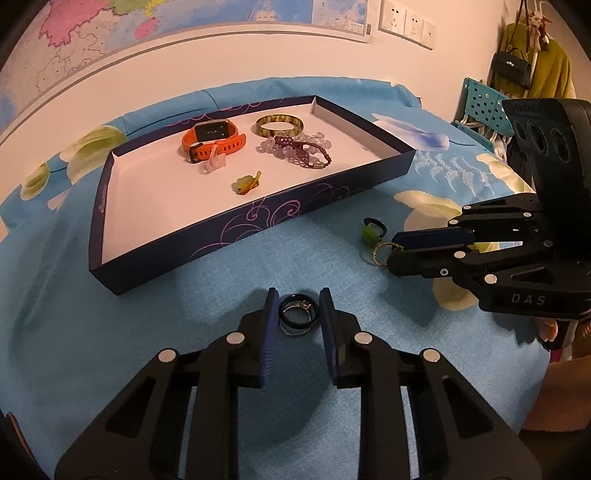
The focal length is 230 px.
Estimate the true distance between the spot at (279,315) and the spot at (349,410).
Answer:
6.6 cm
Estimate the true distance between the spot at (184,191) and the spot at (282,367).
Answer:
16.3 cm
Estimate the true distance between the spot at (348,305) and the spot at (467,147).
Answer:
41.3 cm
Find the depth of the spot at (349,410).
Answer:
9.0 cm
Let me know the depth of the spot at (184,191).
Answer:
18.3 cm
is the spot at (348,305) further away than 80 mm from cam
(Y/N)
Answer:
Y
